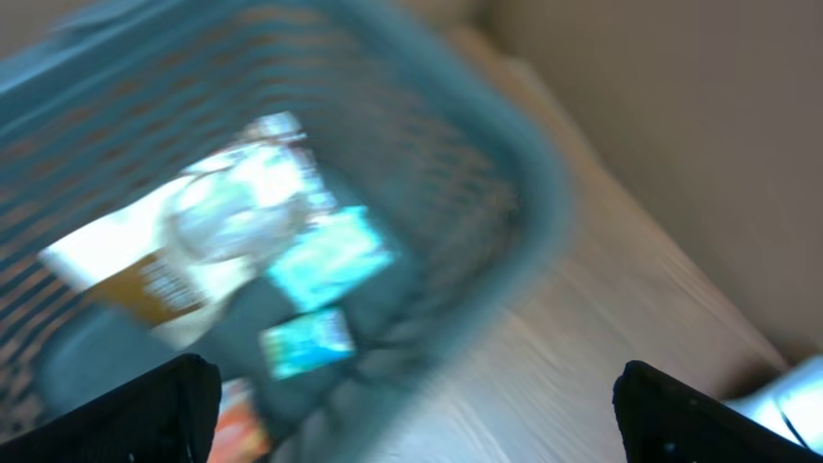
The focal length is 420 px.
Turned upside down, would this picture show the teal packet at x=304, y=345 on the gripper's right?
yes
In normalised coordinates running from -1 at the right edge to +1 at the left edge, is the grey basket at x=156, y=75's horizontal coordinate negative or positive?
positive
